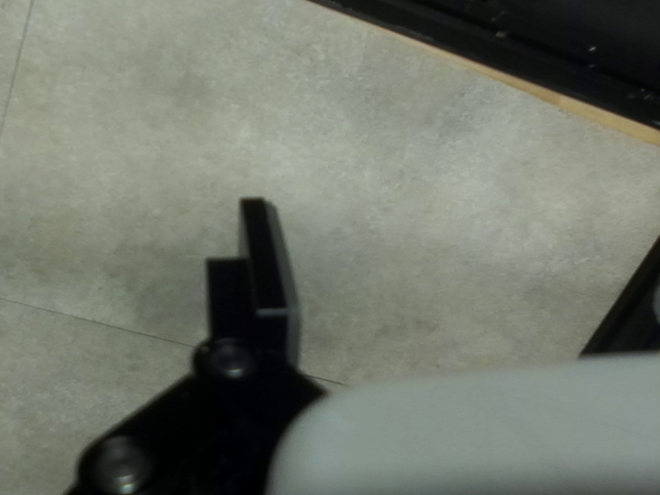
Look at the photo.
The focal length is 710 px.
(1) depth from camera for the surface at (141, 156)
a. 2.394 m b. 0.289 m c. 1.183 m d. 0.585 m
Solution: b
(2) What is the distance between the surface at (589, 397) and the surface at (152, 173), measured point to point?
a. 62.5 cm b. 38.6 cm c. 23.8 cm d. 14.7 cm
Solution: c
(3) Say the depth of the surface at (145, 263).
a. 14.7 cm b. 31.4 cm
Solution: b
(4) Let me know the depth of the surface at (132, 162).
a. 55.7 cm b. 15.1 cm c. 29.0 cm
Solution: c
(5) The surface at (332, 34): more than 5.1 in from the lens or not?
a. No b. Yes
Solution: b
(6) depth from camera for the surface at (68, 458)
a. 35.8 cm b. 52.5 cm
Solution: a
